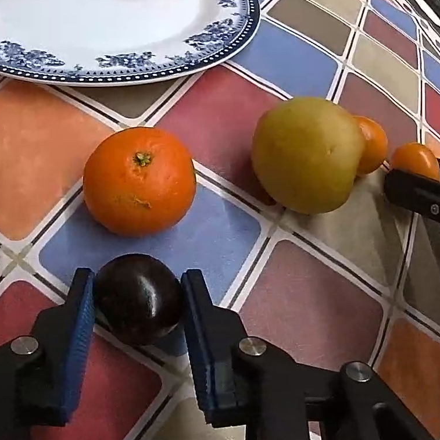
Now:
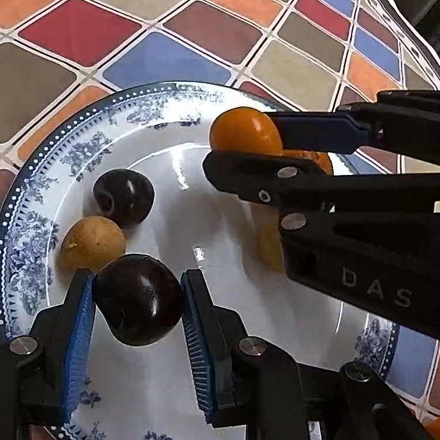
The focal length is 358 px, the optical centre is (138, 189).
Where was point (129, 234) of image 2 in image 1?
out of view
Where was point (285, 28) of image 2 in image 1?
out of view
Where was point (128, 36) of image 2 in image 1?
out of view
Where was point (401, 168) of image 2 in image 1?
out of view
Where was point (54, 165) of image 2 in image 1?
out of view
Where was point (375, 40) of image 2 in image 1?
out of view
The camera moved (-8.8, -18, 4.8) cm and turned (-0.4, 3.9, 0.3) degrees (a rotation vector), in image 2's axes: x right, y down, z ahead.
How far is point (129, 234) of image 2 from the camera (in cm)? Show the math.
Match in image 1: out of view, so can't triangulate
Depth by eye ~ 16.6 cm
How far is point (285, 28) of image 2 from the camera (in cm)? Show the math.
Match in image 1: out of view, so can't triangulate
Depth by eye ~ 28.8 cm
